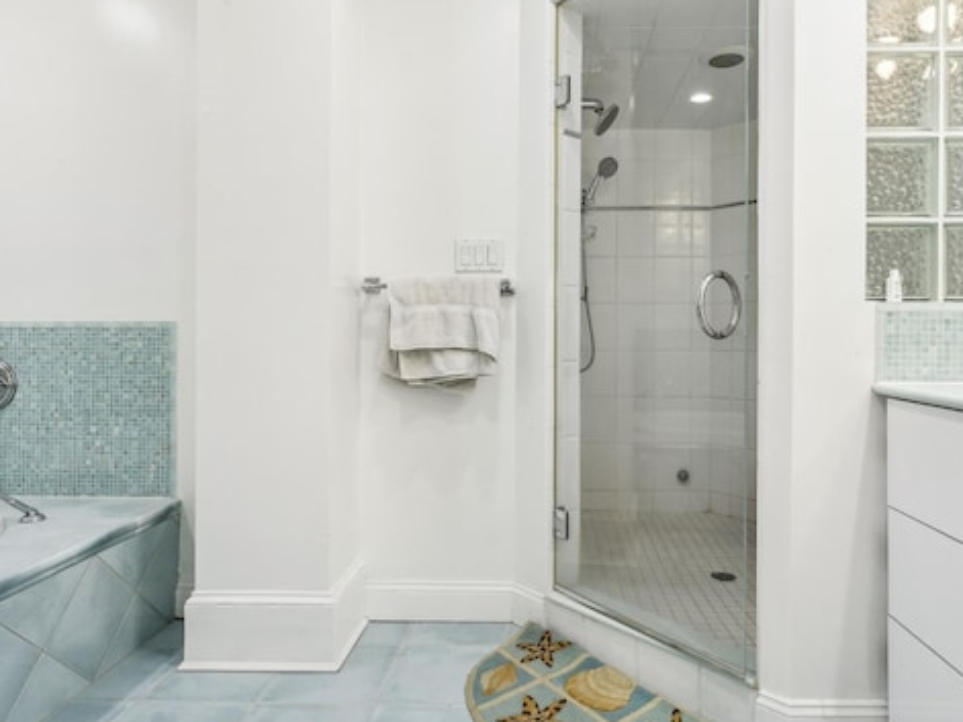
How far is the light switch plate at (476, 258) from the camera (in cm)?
194.2
